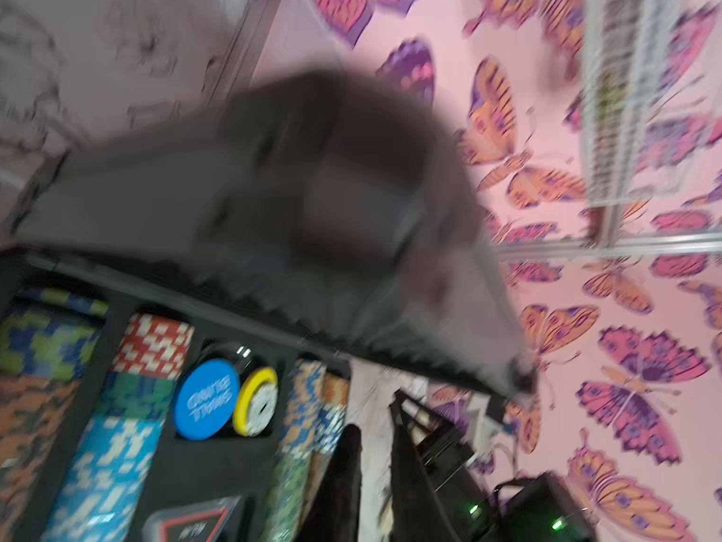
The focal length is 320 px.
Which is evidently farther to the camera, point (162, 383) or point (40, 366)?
point (162, 383)

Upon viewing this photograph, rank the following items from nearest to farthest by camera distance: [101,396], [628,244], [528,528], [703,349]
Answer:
[101,396], [528,528], [703,349], [628,244]

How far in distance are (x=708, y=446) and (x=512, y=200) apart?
52.8cm

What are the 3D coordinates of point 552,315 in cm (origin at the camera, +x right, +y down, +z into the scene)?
(46.2, 10.0, 73.7)

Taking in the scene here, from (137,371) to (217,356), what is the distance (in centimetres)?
6.4

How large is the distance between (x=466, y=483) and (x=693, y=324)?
0.63m

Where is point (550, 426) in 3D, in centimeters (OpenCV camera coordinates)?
(40.5, 30.9, 65.8)

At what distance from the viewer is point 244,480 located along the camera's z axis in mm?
276

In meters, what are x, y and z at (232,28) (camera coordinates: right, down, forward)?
(-0.136, -0.243, 0.342)

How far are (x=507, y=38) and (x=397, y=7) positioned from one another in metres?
0.14

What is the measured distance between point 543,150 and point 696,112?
0.19 metres

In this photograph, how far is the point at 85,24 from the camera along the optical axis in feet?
0.77

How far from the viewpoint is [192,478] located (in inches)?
9.41

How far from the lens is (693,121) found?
0.42 metres

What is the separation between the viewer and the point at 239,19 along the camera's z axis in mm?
351

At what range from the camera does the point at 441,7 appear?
0.37m

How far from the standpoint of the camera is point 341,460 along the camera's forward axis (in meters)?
0.08

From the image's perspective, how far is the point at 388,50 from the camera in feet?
1.41

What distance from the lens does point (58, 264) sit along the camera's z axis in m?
0.18

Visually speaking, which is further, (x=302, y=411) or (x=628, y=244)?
(x=628, y=244)

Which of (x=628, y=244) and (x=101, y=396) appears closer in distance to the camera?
(x=101, y=396)

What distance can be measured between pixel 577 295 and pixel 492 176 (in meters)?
0.36

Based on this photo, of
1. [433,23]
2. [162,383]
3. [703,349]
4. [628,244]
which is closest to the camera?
[162,383]
